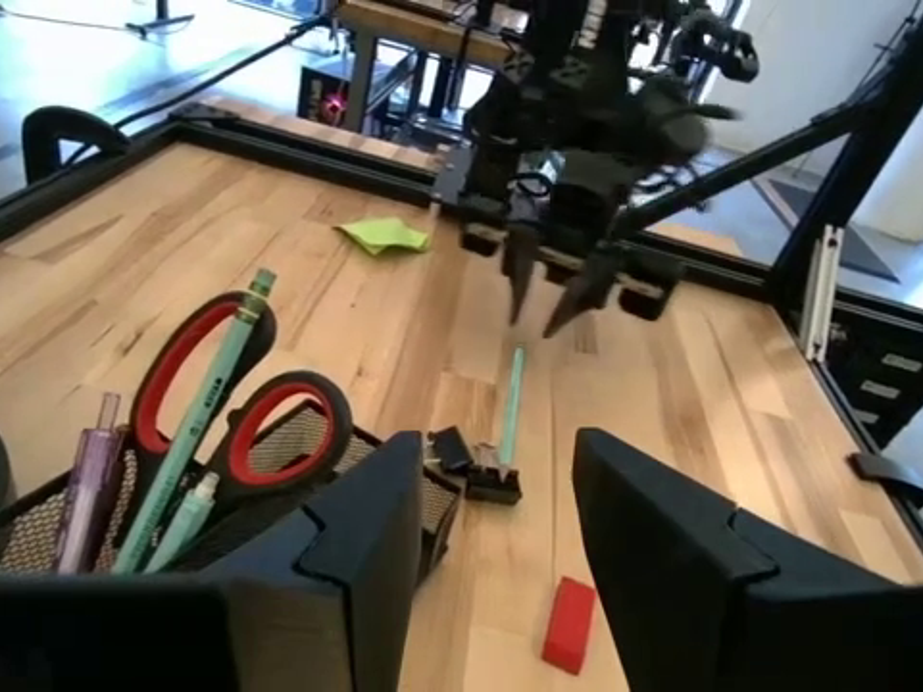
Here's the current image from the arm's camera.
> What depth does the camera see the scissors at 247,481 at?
around 0.215 m
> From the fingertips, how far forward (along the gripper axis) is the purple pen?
around 0.082 m
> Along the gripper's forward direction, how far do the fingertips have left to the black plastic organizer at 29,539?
around 0.080 m
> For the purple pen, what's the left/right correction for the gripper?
left by 0.130 m
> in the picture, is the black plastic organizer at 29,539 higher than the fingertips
no
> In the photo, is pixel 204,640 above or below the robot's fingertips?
below
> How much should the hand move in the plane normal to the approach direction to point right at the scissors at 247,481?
left by 0.079 m / down by 0.060 m
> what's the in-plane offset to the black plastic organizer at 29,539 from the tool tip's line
left by 0.154 m / down by 0.078 m
